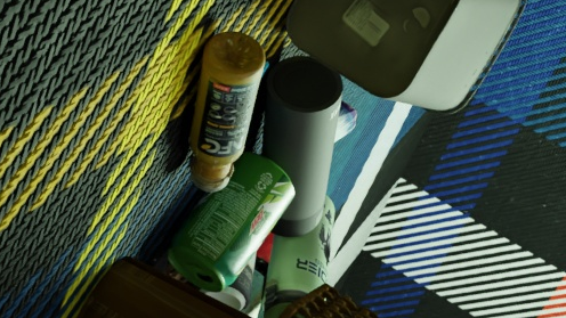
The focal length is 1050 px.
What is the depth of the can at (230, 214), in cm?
114.8
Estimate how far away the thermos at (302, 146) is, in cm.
121.3
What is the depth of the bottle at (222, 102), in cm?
95.0
